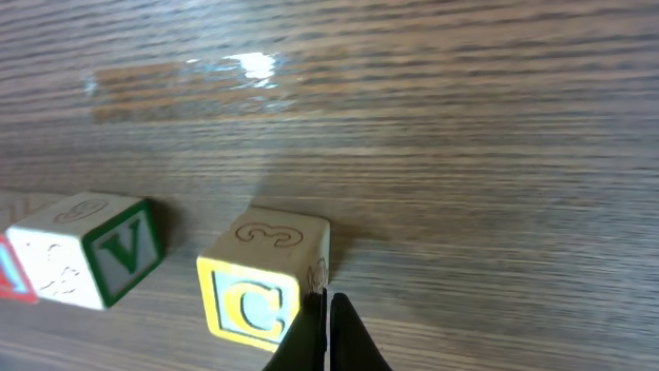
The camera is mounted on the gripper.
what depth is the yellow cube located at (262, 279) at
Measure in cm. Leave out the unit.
8.8
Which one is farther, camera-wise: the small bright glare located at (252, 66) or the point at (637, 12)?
small bright glare located at (252, 66)
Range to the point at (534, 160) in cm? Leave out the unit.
8.7
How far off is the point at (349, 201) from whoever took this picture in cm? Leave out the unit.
10.5
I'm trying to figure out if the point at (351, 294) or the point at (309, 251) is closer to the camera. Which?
point at (309, 251)
